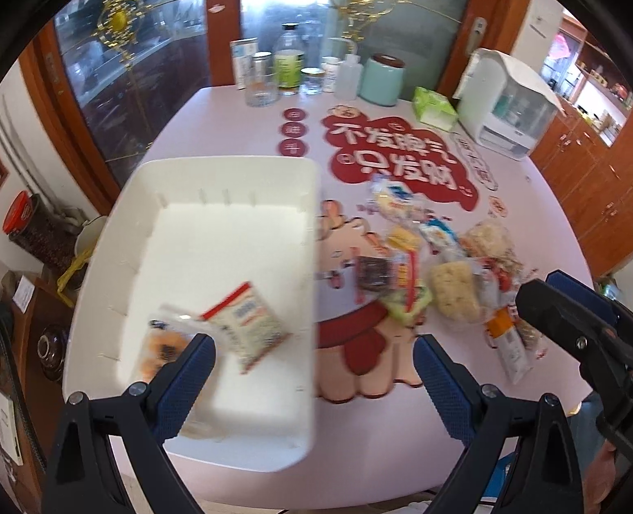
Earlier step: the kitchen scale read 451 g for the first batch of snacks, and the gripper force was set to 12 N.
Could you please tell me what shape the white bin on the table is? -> Rectangular with rounded corners
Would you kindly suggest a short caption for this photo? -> Robot grippers sorting packaged snacks
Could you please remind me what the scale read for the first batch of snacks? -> The scale read 451 g for the first batch.
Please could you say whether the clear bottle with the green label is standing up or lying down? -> The bottle is standing upright.
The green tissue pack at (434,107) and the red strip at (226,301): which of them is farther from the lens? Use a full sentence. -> For the green tissue pack at (434,107) versus the red strip at (226,301), the deeper object is the green tissue pack.
